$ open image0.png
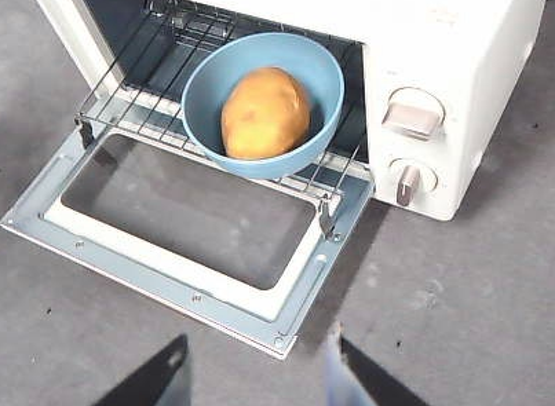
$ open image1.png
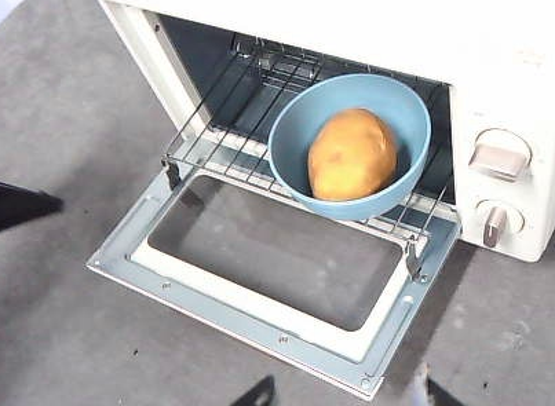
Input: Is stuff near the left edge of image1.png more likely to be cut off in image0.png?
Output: yes
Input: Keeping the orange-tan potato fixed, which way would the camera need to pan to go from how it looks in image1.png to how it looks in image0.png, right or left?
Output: right
